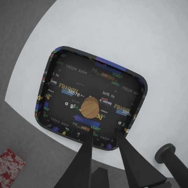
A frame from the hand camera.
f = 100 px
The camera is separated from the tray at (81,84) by 24 centimetres.
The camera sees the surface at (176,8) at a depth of 19 centimetres.
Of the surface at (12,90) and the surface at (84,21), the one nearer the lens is the surface at (84,21).
